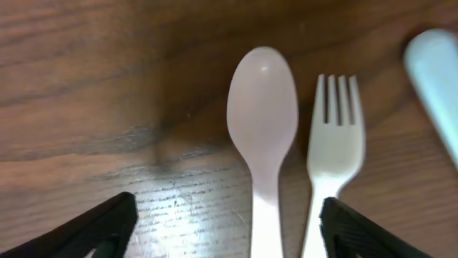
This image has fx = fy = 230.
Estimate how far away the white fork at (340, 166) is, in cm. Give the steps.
Real span ≈ 2.6 cm
Opposite edges: (307, 165), (360, 168)
Span in pixels = √((360 − 307)² + (168 − 165)²) = 53 px
Distance = focal length × real span / span in pixels = 230 × 2.6 / 53 = 11.3 cm
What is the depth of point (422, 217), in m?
0.126
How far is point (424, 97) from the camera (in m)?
0.115
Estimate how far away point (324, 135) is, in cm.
11.3
